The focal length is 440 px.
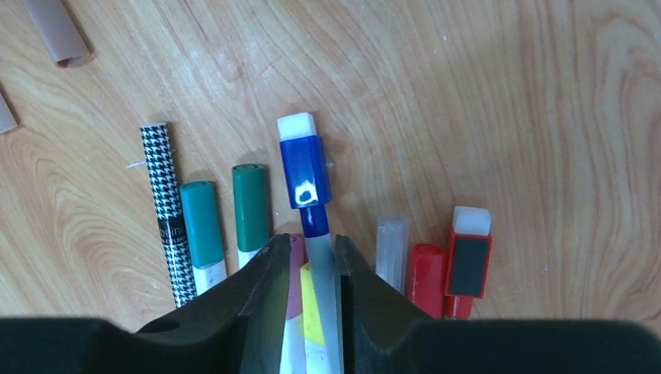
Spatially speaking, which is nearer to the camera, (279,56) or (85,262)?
(279,56)

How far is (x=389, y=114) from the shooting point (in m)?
0.15

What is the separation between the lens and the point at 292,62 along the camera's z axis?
14.9cm

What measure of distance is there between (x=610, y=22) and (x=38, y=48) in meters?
0.20

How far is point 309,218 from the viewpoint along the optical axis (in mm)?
151

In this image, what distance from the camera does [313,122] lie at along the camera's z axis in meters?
0.15

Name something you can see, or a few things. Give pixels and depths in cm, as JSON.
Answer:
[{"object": "blue cap", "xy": [306, 171], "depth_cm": 14.5}, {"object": "grey cap", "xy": [392, 246], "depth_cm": 15.1}, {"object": "houndstooth pen", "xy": [168, 212], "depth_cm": 16.2}]

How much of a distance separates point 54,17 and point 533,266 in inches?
7.45

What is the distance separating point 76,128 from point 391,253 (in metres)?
0.13

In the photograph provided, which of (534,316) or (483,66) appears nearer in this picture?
(483,66)

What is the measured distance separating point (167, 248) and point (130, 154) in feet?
0.13

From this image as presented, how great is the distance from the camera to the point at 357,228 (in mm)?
162

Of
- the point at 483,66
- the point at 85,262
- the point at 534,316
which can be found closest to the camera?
the point at 483,66

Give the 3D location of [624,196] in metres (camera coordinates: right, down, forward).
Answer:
(0.098, 0.003, 0.144)

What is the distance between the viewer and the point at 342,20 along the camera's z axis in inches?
5.60

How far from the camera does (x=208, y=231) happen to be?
16.3 cm

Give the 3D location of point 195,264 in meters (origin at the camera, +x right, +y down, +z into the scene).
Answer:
(-0.051, 0.029, 0.165)

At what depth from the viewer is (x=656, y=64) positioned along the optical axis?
132 millimetres
